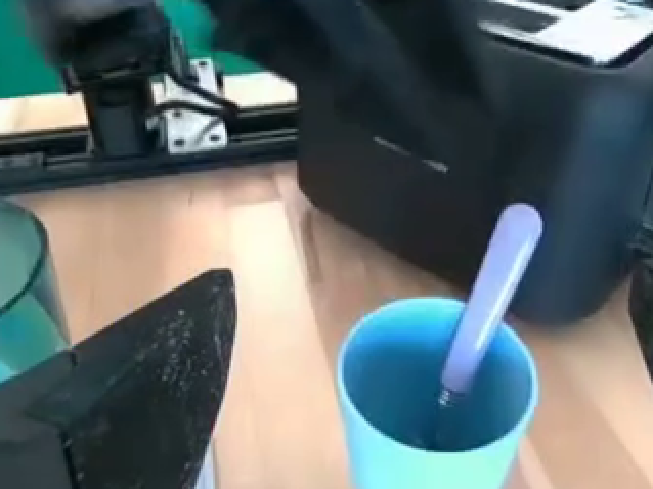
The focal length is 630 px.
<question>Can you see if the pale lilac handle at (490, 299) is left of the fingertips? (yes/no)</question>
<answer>no</answer>
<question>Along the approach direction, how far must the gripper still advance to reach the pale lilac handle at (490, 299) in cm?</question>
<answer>13.8 cm</answer>
